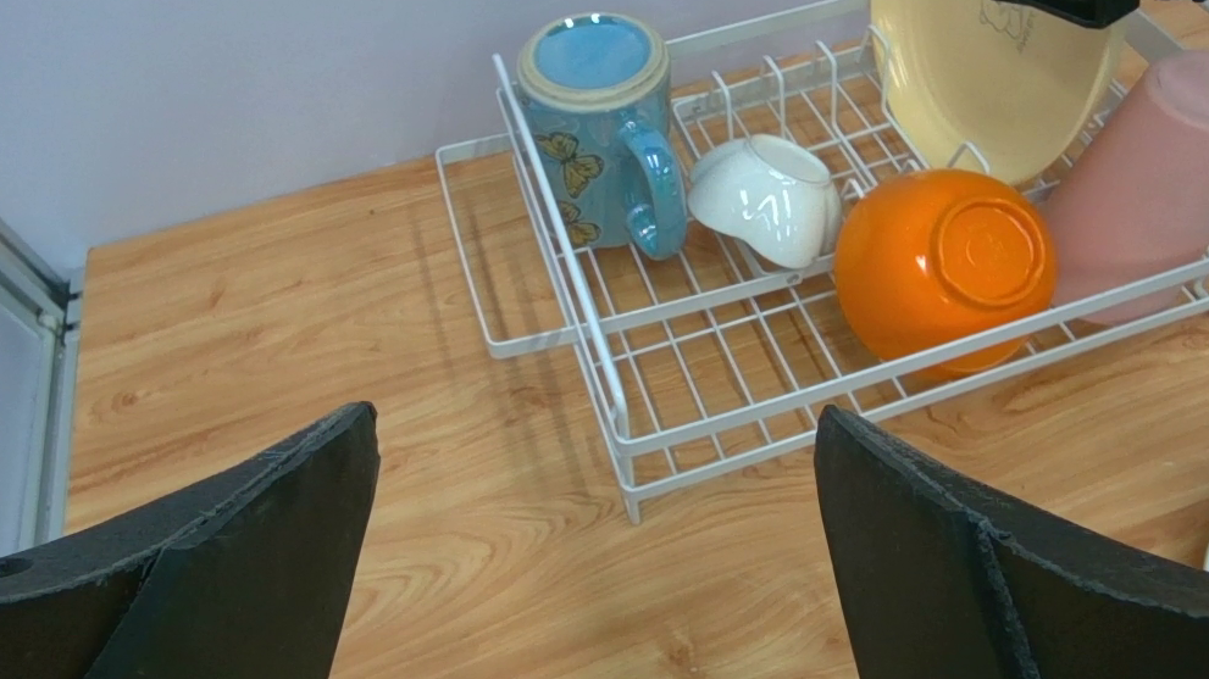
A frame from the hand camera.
**Question:** In a 1x2 grid whose cells are indexed by increasing x, which cell contains the orange bowl @ column 943, row 263, column 1 or column 0?
**Answer:** column 1

**Question:** If this photo were mirrored side-to-side, on which side of centre would the orange bowl @ column 943, row 263 be: left or right?
**Answer:** left

**Question:** Would the pink tumbler have to move leftward in the picture to reach its centre?
**Answer:** yes

**Question:** If the picture loses rows of pixels from its top, does the pink tumbler outlast the blue mug?
**Answer:** yes

**Question:** To make the pink tumbler bump the blue mug by a sideways shove, should the shove go rightward or leftward, as the camera sees it?
**Answer:** leftward

**Question:** If a marble started at the cream-yellow plate @ column 997, row 74 and rolled straight toward the right edge of the photo, would it cross the photo's centre line?
**Answer:** no

